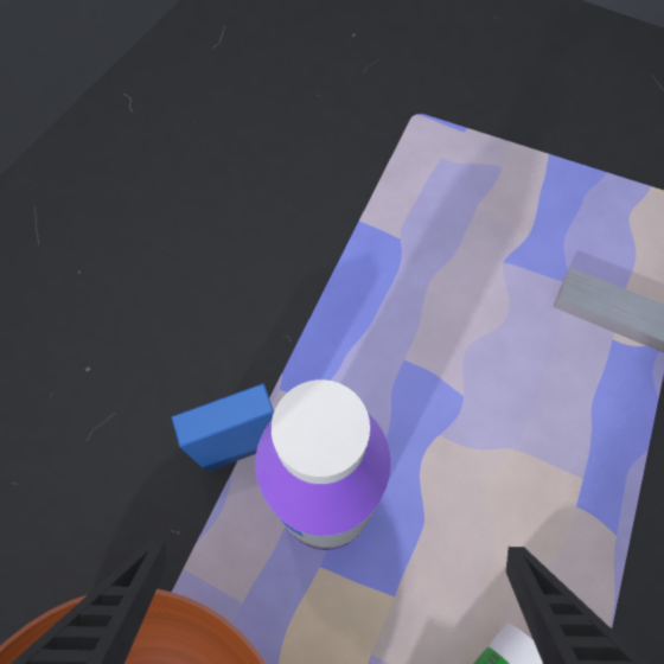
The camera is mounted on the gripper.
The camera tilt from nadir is 24°.
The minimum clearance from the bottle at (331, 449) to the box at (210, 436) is 0.016 m.
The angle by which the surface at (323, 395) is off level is 0°.
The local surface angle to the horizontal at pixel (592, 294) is 0°.
